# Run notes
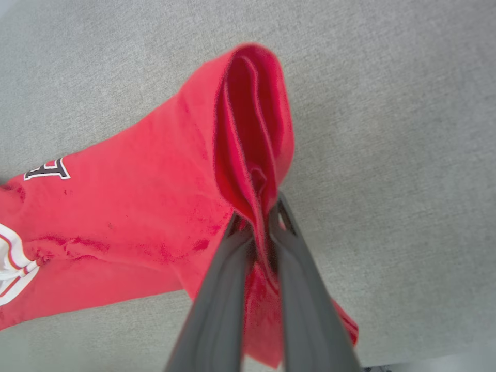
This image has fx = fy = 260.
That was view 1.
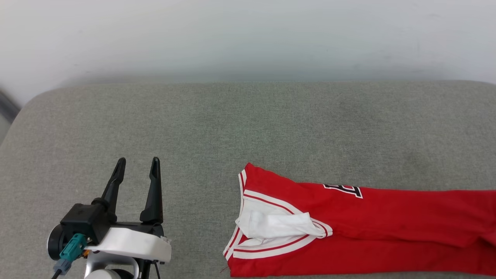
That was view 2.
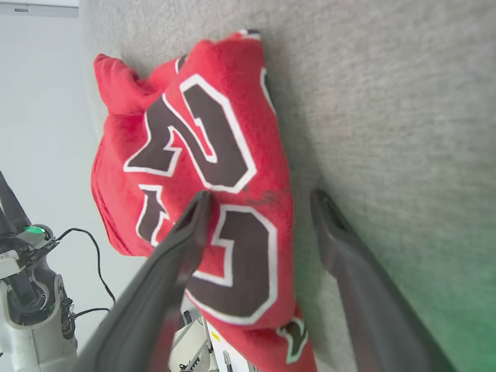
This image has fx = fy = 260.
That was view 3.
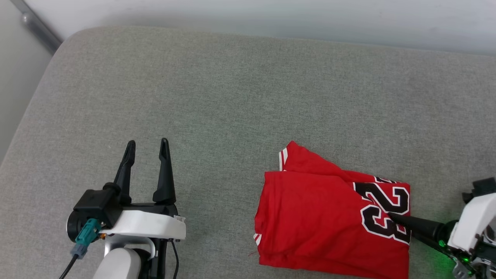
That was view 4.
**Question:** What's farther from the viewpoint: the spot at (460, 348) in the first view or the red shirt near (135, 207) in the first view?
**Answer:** red shirt near (135, 207) in the first view

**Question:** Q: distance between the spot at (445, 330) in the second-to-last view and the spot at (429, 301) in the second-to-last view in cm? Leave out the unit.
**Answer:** 0.9

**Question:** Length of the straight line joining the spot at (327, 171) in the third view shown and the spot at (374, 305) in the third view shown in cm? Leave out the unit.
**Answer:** 4.0

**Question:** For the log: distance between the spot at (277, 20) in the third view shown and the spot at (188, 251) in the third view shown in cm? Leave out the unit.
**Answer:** 7.8

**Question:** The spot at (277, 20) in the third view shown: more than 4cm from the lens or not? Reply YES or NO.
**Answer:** YES

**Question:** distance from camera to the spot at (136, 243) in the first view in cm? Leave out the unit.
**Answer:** 21.9

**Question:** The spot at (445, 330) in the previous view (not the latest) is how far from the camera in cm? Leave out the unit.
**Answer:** 6.5

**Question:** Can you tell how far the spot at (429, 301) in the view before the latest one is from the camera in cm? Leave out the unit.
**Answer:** 6.6

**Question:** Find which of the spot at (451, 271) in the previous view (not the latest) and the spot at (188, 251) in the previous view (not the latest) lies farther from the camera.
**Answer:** spot at (188, 251) in the previous view (not the latest)

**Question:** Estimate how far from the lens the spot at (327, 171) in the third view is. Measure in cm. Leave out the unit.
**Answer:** 8.0

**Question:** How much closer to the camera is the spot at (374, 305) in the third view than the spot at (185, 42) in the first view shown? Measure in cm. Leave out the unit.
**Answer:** 14.7

